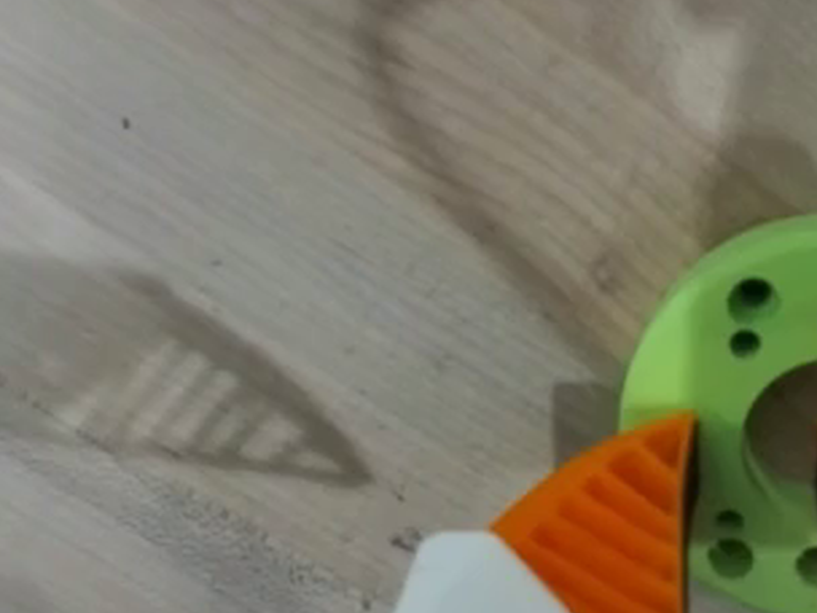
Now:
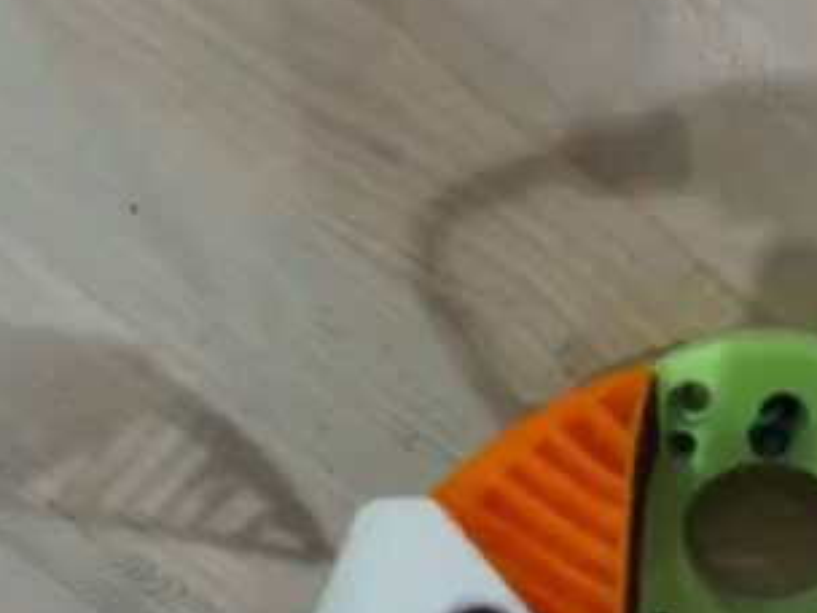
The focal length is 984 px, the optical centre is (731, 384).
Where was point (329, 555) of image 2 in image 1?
[368, 475]
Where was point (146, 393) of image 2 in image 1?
[163, 319]
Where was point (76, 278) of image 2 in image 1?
[74, 200]
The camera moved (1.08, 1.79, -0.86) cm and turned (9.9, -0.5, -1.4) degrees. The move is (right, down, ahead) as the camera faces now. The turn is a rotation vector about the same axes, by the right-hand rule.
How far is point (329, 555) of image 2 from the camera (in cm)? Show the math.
Match in image 1: (368, 475)
Lens distortion: small
Corrected for the turn = (368, 475) rotated by (-9.9, 0.5, 1.4) degrees = (362, 641)
Parallax in y = 641 - 555 = 86 px
Pixels from centre = 641 - 384 = 257 px
Depth = (focal length * move down - pixels from centre * move ahead) / parallax = (984 * 1.79 - 257 * (-0.86)) / 86 = (1761.36 - (-221.02)) / 86 = 1982.38 / 86 = 23.1 cm
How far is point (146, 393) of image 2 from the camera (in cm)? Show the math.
Match in image 1: (163, 319)
Lens distortion: small
Corrected for the turn = (163, 319) rotated by (-9.9, 0.5, 1.4) degrees = (173, 476)
Parallax in y = 476 - 393 = 83 px
Pixels from centre = 476 - 384 = 92 px
Depth = (focal length * move down - pixels from centre * move ahead) / parallax = (984 * 1.79 - 92 * (-0.86)) / 83 = (1761.36 - (-79.12)) / 83 = 1840.48 / 83 = 22.2 cm
